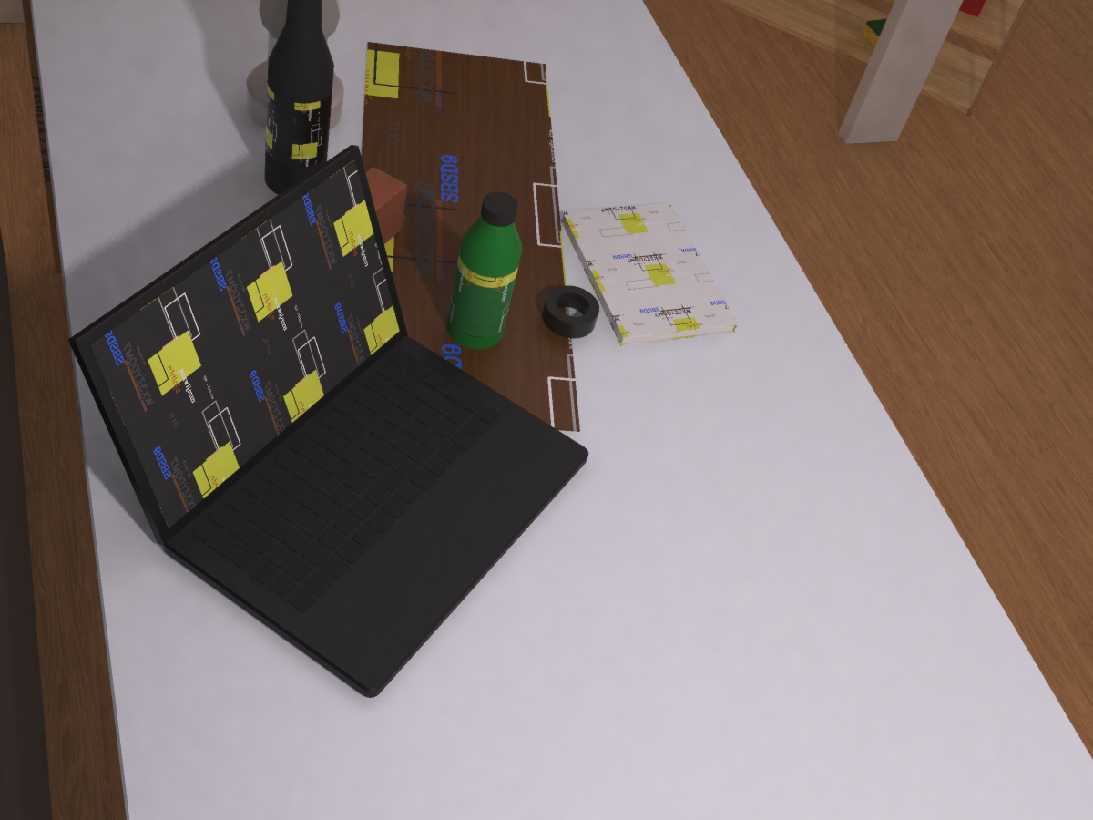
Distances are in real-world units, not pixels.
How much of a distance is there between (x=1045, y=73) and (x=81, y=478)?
2.332 meters

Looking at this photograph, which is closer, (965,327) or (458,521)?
(458,521)

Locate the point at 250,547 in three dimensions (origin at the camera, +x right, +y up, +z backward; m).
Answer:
(-0.228, -0.105, -1.021)

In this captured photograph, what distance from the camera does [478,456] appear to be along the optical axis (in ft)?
3.683

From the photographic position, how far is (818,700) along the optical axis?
1042 millimetres

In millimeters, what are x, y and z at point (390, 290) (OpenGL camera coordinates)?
(-137, 105, -1167)

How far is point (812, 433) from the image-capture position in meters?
1.231

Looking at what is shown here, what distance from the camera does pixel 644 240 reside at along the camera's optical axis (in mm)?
1350

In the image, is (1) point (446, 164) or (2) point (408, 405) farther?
(1) point (446, 164)

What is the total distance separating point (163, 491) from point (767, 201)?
1.771 metres

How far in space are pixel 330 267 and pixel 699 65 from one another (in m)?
1.898

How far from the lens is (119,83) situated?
1379 millimetres

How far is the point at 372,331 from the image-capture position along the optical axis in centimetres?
115.7

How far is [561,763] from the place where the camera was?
0.966 meters

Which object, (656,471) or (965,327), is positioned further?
(965,327)

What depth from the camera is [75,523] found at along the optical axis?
5.915 feet

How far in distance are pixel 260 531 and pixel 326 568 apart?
61 mm
